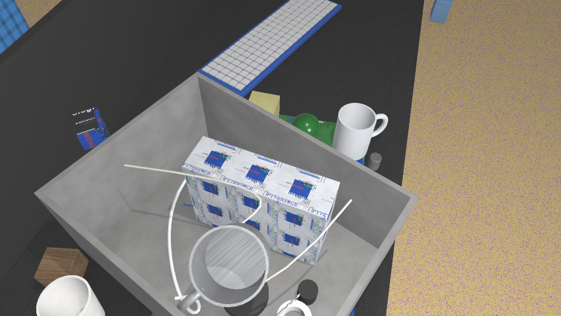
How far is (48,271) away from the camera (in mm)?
578

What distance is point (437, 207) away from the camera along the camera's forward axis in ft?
5.196

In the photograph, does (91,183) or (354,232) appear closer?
(91,183)

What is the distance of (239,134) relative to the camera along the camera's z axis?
696 mm

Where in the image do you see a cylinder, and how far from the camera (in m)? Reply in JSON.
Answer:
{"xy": [374, 161], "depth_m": 0.739}

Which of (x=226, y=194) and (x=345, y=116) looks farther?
(x=345, y=116)

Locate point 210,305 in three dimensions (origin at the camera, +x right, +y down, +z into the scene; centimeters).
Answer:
(-10.5, 22.0, 59.6)

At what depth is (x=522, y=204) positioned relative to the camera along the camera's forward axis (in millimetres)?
1601

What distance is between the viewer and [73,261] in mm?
590

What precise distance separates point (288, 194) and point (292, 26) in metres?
0.608

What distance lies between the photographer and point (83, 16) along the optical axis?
0.867 meters

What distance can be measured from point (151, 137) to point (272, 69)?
1.244 ft

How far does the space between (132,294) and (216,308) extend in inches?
5.23

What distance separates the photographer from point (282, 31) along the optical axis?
39.18 inches

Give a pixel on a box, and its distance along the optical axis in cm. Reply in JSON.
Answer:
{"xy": [278, 188], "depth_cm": 53.9}

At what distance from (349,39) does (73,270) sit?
0.791 metres

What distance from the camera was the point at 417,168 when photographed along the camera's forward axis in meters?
1.698

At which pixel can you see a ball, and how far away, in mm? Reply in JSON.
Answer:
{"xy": [307, 124], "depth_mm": 754}

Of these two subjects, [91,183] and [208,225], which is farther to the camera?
[208,225]

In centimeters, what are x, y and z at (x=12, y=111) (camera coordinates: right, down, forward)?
(-50.1, -8.6, 74.6)
